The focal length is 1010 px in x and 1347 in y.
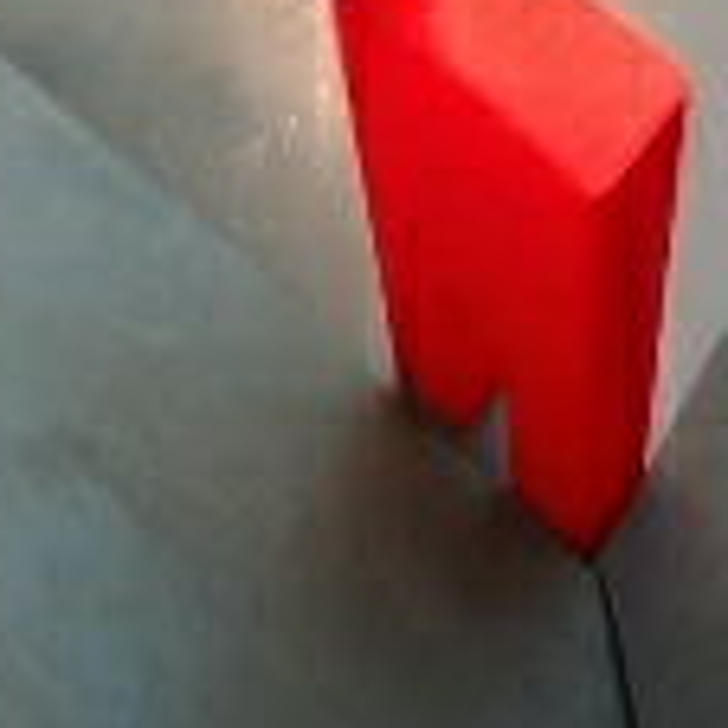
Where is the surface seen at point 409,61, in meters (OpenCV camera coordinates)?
(0.008, -0.039, 0.171)

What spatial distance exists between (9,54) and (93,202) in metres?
0.094

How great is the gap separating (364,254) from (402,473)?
71mm

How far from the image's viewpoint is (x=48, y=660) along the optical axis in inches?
5.59

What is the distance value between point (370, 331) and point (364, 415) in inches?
1.53

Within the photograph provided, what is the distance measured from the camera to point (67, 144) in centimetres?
27.6

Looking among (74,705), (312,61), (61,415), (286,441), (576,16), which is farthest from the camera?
(312,61)

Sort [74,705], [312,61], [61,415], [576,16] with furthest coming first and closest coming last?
[312,61]
[61,415]
[576,16]
[74,705]

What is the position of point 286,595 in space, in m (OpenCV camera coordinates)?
(-0.012, 0.029, 0.170)

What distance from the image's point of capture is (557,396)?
181 mm

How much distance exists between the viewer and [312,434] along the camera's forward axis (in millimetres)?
212

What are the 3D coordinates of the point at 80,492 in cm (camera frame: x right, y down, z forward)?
(-4.5, 1.5, 17.0)

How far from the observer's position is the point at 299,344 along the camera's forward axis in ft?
0.793

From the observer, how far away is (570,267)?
0.155 metres

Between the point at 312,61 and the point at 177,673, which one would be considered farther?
the point at 312,61

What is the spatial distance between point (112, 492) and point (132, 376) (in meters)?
0.033

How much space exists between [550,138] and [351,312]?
4.84 inches

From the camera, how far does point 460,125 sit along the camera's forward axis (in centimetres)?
16.3

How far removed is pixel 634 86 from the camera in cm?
15.1

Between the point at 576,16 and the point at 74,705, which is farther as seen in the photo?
the point at 576,16

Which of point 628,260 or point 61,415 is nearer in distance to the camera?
point 628,260

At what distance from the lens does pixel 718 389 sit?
0.223m

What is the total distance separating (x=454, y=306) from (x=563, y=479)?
0.036m
